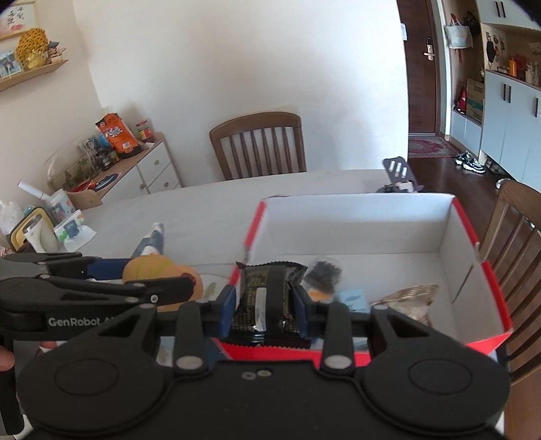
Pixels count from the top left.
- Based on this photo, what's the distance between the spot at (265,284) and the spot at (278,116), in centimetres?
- Estimated: 108.5 cm.
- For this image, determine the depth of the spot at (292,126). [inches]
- It's about 42.2 in away.
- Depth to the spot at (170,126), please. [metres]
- It's 1.198 m away.
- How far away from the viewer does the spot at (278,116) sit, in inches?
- The spot at (278,116) sits about 42.0 in away.
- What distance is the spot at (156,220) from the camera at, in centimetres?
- The spot at (156,220) sits about 59.5 cm away.
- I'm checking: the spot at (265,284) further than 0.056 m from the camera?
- yes
